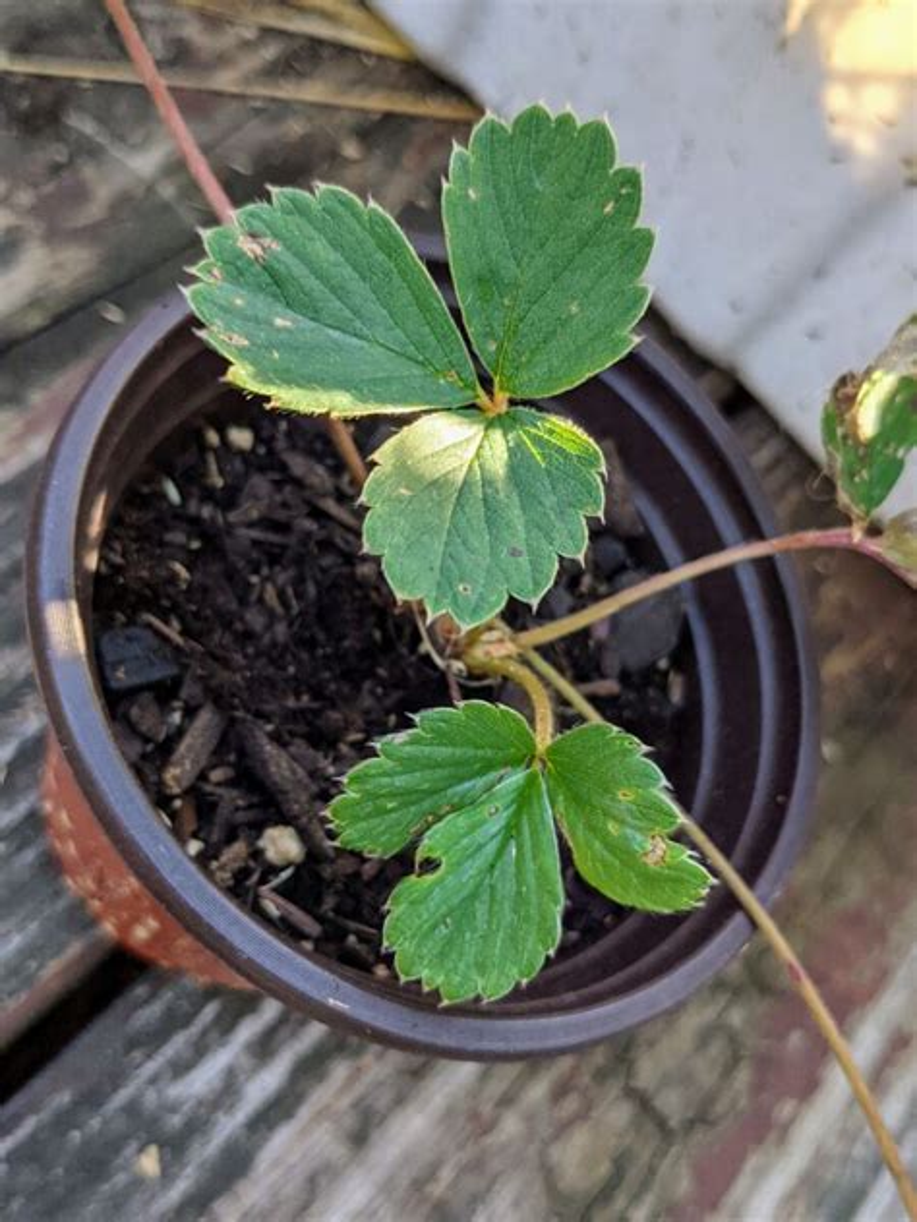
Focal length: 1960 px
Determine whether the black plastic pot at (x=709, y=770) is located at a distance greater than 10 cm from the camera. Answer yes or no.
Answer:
yes
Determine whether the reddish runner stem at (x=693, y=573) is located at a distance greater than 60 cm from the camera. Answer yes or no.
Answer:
no
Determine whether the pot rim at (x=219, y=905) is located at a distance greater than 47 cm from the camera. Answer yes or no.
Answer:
no
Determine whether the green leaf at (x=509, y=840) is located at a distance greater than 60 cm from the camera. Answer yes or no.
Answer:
no
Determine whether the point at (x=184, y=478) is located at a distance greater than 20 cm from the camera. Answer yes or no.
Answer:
yes
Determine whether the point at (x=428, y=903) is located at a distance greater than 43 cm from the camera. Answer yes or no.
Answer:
no
